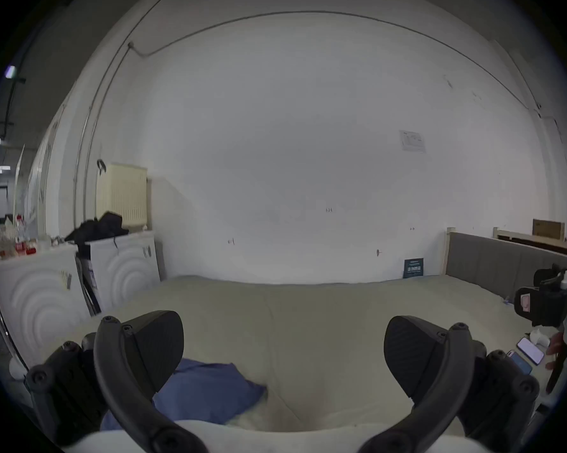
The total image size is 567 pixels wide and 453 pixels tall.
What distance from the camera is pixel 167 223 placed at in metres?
1.253

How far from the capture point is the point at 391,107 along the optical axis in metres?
1.071

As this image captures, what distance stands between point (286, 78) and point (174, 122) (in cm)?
98.2

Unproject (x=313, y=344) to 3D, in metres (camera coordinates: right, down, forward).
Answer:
(0.096, 0.378, 0.494)

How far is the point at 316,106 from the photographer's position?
3.635 feet

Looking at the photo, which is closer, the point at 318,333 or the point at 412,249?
the point at 318,333

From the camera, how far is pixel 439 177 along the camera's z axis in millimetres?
1076

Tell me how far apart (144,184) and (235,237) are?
2.613 ft

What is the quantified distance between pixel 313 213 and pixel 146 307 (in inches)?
42.20

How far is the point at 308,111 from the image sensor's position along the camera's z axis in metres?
1.115

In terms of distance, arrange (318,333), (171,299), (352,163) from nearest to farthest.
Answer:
1. (318,333)
2. (171,299)
3. (352,163)

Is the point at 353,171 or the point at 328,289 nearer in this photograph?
the point at 328,289

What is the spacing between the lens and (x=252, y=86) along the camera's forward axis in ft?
3.670

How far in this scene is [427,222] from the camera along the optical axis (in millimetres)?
1107

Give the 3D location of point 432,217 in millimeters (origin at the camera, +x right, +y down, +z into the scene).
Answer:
(1167, -75, 1101)

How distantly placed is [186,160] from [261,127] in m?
0.620

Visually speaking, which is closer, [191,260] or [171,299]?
[171,299]

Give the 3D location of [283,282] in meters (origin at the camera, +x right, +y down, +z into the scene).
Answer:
(-0.002, 0.383, 1.197)

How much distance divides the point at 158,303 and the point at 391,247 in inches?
57.02

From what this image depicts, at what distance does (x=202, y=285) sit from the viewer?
0.921m

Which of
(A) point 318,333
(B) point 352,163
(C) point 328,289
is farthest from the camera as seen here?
(B) point 352,163

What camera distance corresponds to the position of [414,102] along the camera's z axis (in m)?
1.048

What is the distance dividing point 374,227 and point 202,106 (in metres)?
1.602
